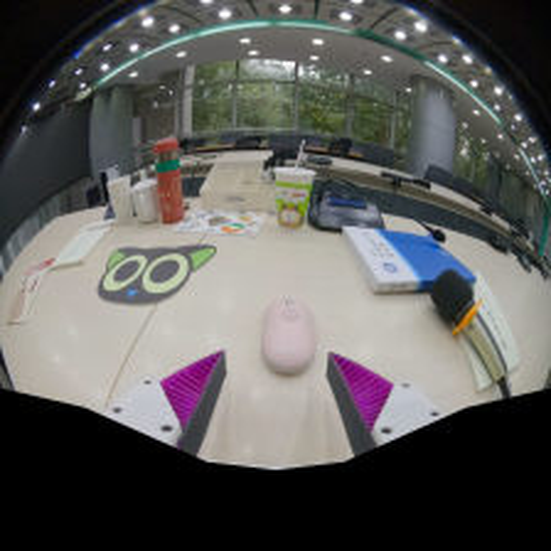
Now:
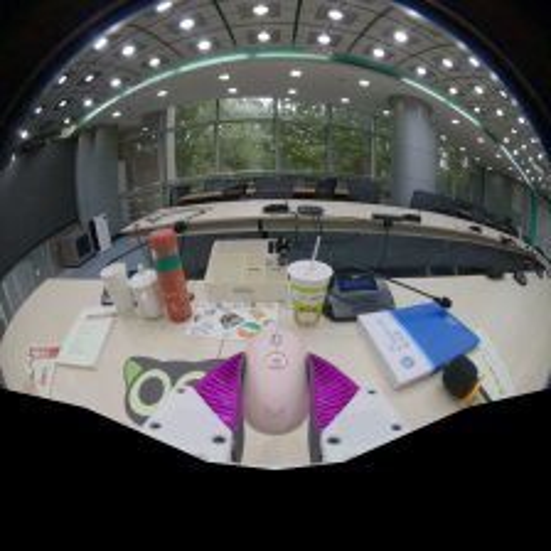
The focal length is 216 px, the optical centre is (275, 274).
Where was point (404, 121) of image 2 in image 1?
[425, 100]
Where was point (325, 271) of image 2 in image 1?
[309, 173]
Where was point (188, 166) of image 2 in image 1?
[205, 123]
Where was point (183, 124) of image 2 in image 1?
[201, 82]
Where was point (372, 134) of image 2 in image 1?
[394, 107]
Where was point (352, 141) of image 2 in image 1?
[375, 113]
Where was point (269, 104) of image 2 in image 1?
[291, 68]
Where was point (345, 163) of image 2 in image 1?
[366, 133]
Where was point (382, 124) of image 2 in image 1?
[405, 100]
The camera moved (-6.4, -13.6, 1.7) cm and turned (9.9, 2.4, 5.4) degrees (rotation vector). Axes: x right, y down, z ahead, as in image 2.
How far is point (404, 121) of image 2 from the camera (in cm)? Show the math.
In image 1: (425, 100)
Lens distortion: too large to triangulate
Estimated depth ≈ 257.4 cm
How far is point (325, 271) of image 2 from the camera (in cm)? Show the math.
In image 1: (309, 173)
Lens distortion: too large to triangulate
Estimated depth ≈ 42.5 cm
